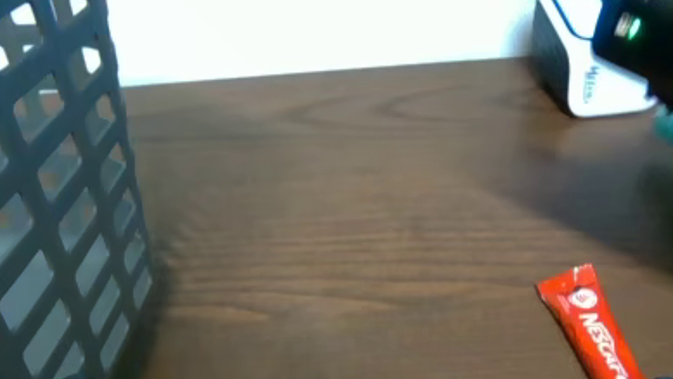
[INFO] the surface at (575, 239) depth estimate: 36 cm
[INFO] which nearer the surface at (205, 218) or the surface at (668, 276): The surface at (668, 276)
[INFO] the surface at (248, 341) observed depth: 31 cm
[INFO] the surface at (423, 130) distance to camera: 49 cm
